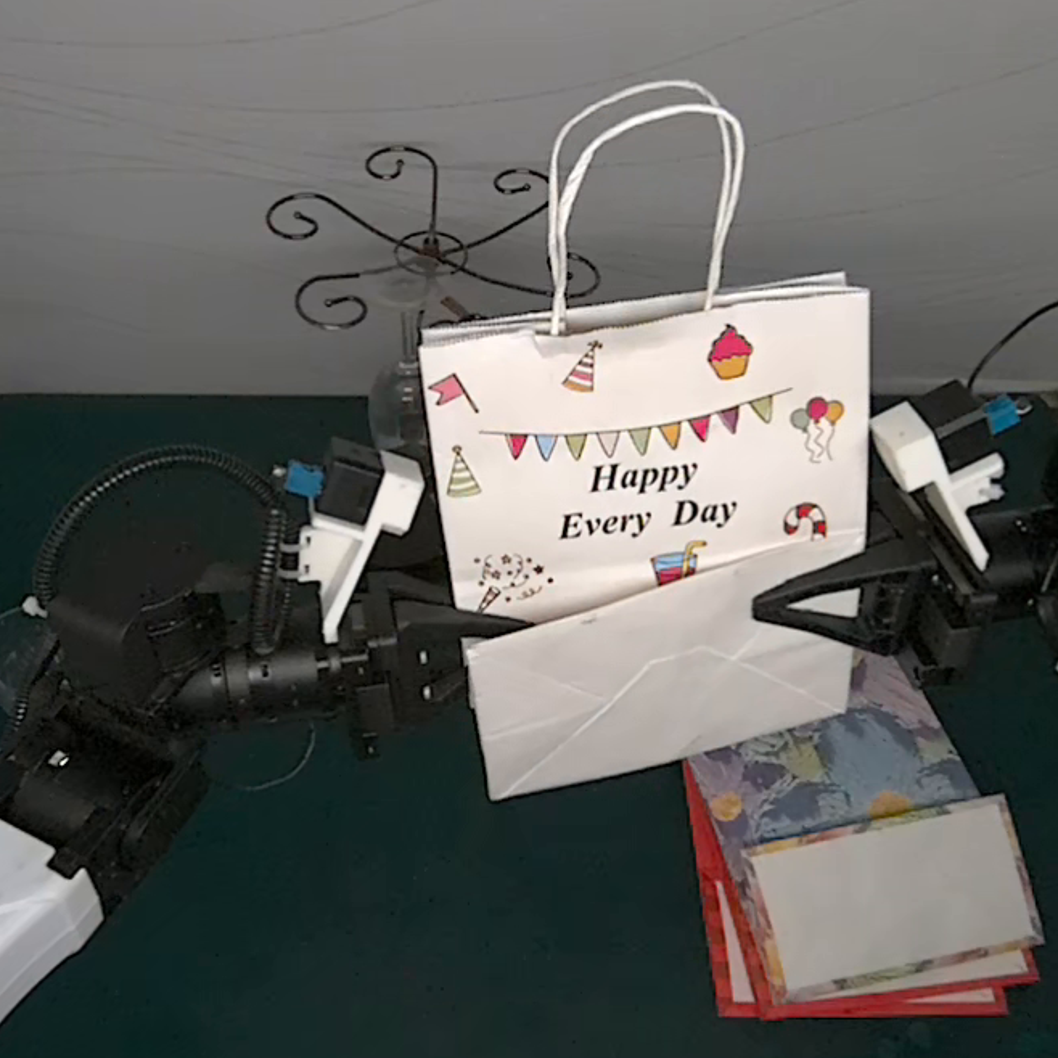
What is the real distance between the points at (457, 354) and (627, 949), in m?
0.535
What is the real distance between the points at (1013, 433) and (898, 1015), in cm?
48.8
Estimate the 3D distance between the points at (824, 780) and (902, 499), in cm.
38.7
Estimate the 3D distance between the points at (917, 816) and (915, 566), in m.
0.365
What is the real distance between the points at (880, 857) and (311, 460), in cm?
56.1
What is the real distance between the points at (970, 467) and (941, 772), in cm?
46.3
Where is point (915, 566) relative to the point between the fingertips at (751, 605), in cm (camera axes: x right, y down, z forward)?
7.8, -2.1, -1.7
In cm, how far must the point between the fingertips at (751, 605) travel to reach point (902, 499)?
9.7
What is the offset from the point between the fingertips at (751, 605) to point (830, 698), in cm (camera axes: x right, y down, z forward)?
5.8, 5.7, 5.9
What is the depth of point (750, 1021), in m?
0.831
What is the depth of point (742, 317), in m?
0.530
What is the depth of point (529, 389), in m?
0.546
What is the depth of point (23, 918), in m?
0.484
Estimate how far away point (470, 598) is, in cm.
60.1
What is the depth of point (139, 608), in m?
0.504
